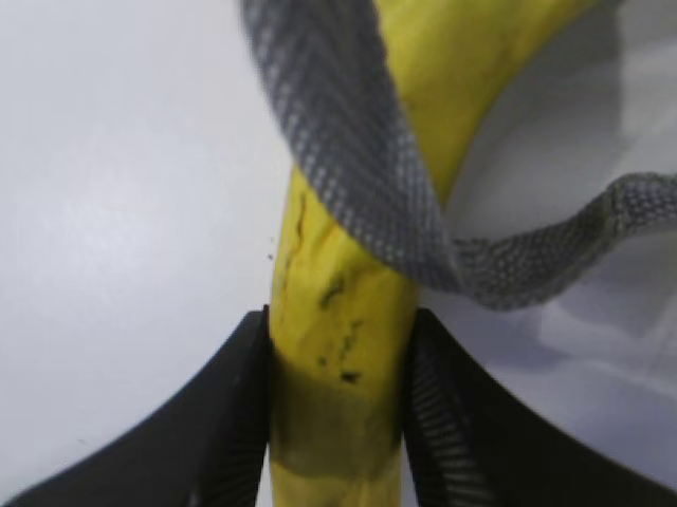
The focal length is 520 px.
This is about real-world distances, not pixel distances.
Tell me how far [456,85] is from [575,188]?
0.190 ft

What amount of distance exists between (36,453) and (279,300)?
134mm

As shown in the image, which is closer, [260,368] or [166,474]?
[166,474]

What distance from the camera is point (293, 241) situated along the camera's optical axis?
0.308 feet

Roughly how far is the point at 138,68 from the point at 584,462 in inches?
5.09

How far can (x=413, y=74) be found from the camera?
82 millimetres

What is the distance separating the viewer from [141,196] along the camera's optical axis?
14.4cm

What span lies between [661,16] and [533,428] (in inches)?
3.70

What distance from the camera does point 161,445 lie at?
0.07 m

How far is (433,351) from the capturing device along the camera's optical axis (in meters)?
0.10

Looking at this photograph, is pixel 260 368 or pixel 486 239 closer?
pixel 260 368

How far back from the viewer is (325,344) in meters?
0.10

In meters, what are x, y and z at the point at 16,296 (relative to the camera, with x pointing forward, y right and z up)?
(0.160, -0.099, -0.019)

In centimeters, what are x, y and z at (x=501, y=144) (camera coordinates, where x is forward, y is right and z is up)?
(12.6, 3.9, 2.2)

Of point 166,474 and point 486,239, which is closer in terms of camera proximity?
point 166,474

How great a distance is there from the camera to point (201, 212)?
0.469 feet

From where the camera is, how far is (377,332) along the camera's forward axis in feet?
0.31
